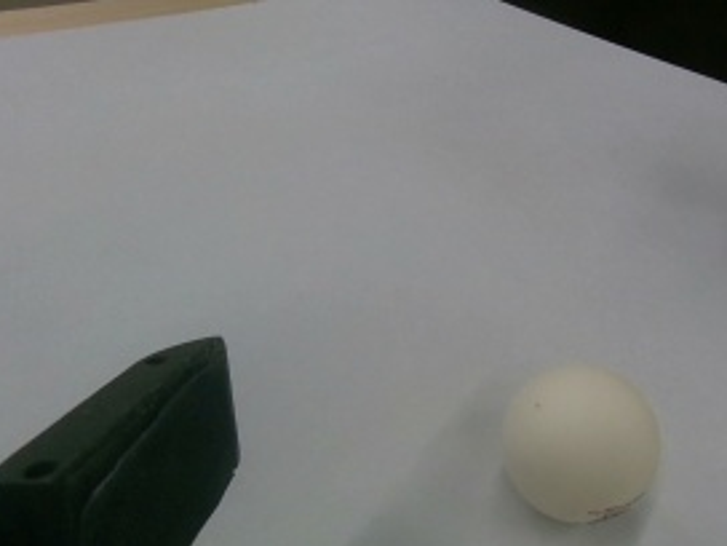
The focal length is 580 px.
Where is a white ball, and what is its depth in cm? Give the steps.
Position in the image: (581, 424)
Opposite edges: (506, 444), (658, 444)
Size in pixels = 658 − 506 = 152 px
True size ≈ 3.8 cm
Depth = focal length × true size / size in pixels = 580 × 3.8 / 152 = 14.5 cm
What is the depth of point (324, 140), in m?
0.289
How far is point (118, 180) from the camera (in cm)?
23.9
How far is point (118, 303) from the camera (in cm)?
19.0
